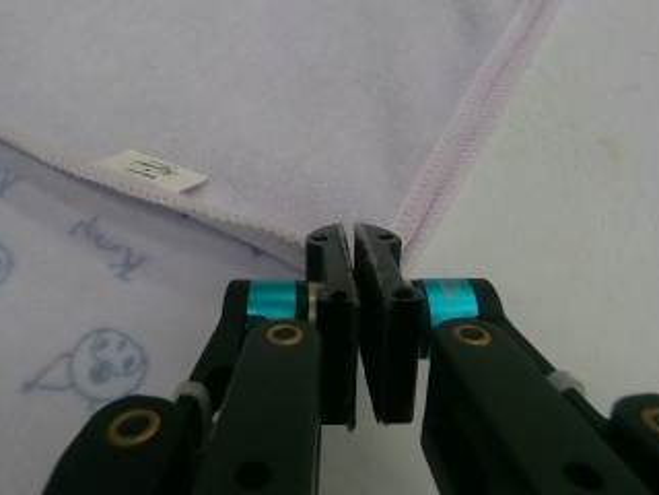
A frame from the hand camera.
Which is closer: the small white label at (149, 170), the towel at (227, 81)?
the small white label

How far from the camera would you say the surface at (128, 291) is?
123 millimetres

in the picture how much farther away the surface at (618, 238) is than the surface at (274, 326)
66 millimetres

Tell me if the surface at (87, 205) is beyond 70 millimetres from the camera.
yep

